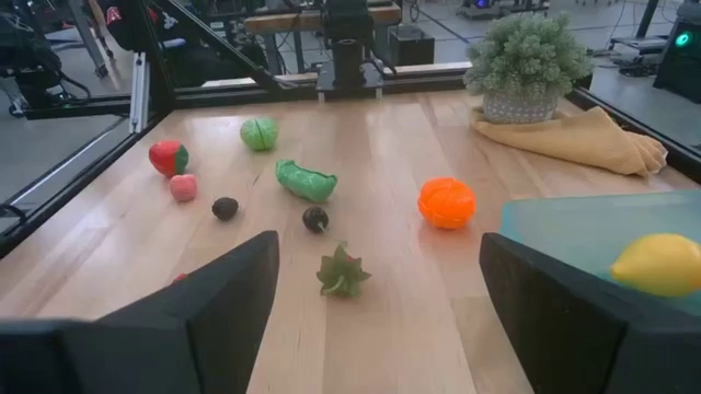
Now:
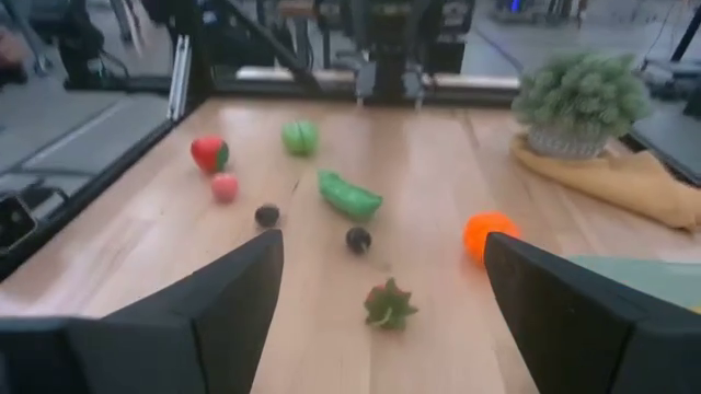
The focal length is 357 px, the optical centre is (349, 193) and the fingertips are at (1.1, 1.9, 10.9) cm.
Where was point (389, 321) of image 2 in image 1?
[340, 288]
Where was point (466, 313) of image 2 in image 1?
[421, 274]
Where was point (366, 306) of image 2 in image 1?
[319, 278]
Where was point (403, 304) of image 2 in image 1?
[354, 271]
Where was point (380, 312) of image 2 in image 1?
[333, 281]
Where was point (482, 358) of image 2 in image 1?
[437, 313]
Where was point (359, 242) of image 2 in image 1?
[316, 221]
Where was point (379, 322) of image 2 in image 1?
[330, 288]
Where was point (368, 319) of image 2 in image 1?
[322, 289]
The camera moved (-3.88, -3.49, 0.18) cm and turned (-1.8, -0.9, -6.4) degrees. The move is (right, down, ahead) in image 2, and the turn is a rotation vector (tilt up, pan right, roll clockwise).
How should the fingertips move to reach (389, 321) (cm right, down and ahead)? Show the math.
Match in image 1: (340, 288)
Lens distortion: small
With the camera's turn undone = (340, 288) rotated by (1.8, 0.9, 6.4) degrees = (336, 275)
Disparity in x = 336 - 389 = -53 px
Pixels from centre = 336 - 349 = -13 px
Depth = (focal length × move right - pixels from centre × move ahead) / disparity = (357 × (-3.88) - (-13) × 0.18) / (-53) = (-1385.16 - (-2.34)) / (-53) = -1382.82 / (-53) = 26.1 cm
Right of the camera = (x - centre x) × depth / focal length = (389 - 349) × 26.1 / 357 = 2.9 cm
Down from the camera = (y - centre y) × depth / focal length = (321 - 193) × 26.1 / 357 = 9.4 cm
From the fingertips = (right, down, depth) - fingertips = (2.9, 9.4, 26.1) - (1.1, 1.9, 10.9) = (1.8, 7.5, 15.2) cm
If I closed now, would that point be between the fingertips? no
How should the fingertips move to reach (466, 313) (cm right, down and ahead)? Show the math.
Match in image 1: (421, 274)
Lens distortion: small
With the camera's turn undone = (421, 274) rotated by (1.8, 0.9, 6.4) degrees = (417, 270)
Disparity in x = 417 - 466 = -49 px
Pixels from centre = 417 - 349 = 68 px
Depth = (focal length × move right - pixels from centre × move ahead) / disparity = (357 × (-3.88) - 68 × 0.18) / (-49) = (-1385.16 - 12.24) / (-49) = -1397.4 / (-49) = 28.5 cm
Right of the camera = (x - centre x) × depth / focal length = (466 - 349) × 28.5 / 357 = 9.3 cm
Down from the camera = (y - centre y) × depth / focal length = (313 - 193) × 28.5 / 357 = 9.6 cm
From the fingertips = (right, down, depth) - fingertips = (9.3, 9.6, 28.5) - (1.1, 1.9, 10.9) = (8.2, 7.7, 17.6) cm
If I closed now, would that point be between the fingertips? no
